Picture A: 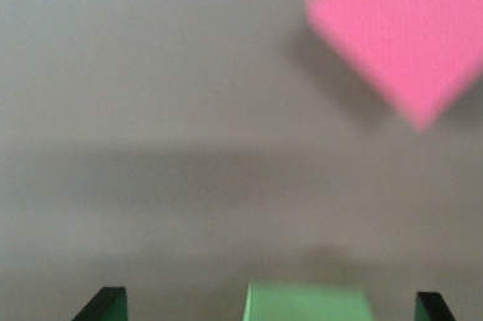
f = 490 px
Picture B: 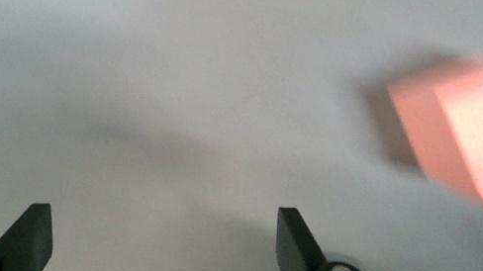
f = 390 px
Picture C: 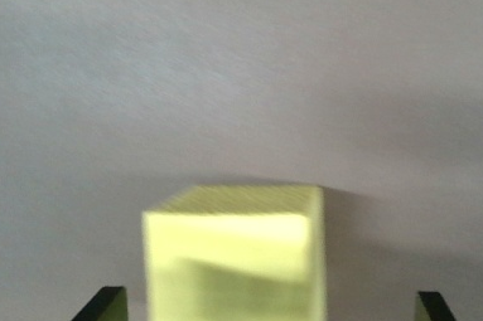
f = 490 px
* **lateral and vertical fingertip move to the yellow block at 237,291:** Left by 1.3 centimeters / up by 0.5 centimeters.
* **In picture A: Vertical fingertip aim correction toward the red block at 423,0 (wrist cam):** Up.
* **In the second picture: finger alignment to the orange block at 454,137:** Right by 14.5 centimeters / up by 3.1 centimeters.
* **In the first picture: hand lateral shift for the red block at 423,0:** Right by 5.1 centimeters.
